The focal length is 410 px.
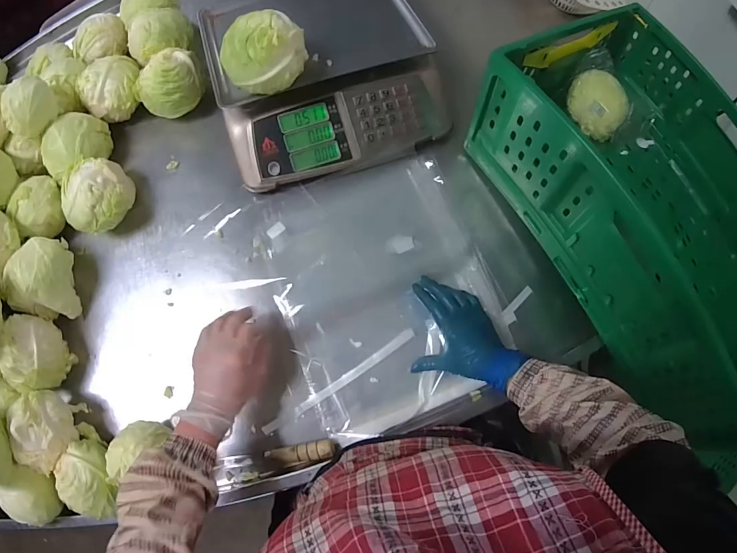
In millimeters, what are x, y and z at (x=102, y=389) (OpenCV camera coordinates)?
(-419, 189, 539)

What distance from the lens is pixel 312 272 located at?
0.573 m

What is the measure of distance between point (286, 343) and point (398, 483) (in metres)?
0.305

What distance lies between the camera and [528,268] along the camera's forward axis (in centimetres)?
63.9

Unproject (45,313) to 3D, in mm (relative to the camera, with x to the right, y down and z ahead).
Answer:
(-506, 68, 499)

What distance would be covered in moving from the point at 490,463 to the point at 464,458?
0.023 m

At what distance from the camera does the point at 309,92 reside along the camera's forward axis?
55.2 cm

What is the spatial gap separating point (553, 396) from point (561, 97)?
510 millimetres

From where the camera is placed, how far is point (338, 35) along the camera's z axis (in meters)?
0.555

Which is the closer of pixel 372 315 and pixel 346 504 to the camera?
pixel 346 504

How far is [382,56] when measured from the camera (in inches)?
21.81

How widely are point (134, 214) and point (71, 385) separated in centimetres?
31.4

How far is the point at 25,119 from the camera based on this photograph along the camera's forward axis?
44.5 centimetres

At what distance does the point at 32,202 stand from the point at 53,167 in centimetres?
7.3

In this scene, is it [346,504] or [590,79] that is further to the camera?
[590,79]

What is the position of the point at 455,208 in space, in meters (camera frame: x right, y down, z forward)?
(0.133, -0.103, 0.611)

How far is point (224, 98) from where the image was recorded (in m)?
0.513

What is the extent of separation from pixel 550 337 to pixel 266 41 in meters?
0.627

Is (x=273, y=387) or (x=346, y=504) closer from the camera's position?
(x=346, y=504)

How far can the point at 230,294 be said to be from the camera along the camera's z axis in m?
0.568

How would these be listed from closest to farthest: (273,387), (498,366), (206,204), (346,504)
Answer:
(346,504) → (498,366) → (273,387) → (206,204)

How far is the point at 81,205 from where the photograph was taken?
48.8 centimetres

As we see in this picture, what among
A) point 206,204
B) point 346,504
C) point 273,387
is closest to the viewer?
point 346,504
